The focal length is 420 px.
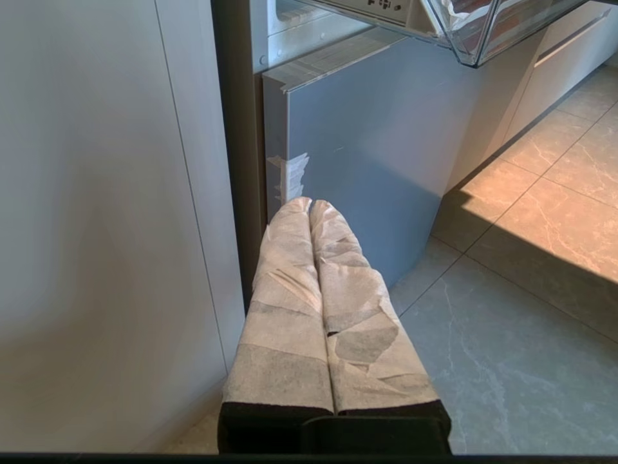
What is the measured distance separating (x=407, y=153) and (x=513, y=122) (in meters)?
1.003

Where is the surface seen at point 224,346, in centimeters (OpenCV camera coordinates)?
(-17.6, 23.6, 85.1)

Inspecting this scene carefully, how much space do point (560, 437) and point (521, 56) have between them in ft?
3.328

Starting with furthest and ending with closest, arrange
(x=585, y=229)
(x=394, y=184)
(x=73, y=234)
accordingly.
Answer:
(x=585, y=229) > (x=394, y=184) > (x=73, y=234)

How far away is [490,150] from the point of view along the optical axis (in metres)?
1.581

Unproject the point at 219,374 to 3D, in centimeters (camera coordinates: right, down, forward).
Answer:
(-19.6, 31.1, 90.1)

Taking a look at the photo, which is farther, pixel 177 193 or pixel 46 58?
pixel 177 193

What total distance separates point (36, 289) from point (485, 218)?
1.414m

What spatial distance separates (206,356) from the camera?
0.815 metres

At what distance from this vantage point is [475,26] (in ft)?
1.323

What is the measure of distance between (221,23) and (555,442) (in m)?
1.090

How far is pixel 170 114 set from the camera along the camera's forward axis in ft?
1.528

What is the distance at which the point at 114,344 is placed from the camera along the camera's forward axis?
0.585 meters

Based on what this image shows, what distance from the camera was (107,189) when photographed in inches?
17.67

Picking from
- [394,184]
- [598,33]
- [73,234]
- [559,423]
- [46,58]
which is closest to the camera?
[46,58]

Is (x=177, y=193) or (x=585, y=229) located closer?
(x=177, y=193)

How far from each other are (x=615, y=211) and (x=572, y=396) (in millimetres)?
806

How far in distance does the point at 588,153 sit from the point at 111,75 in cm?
195.2

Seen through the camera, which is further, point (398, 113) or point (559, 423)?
point (559, 423)

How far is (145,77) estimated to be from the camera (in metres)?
0.419

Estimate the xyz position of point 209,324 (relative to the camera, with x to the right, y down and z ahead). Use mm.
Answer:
(-185, 172, 764)

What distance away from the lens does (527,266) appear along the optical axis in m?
1.361

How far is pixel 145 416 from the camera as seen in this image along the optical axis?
757mm
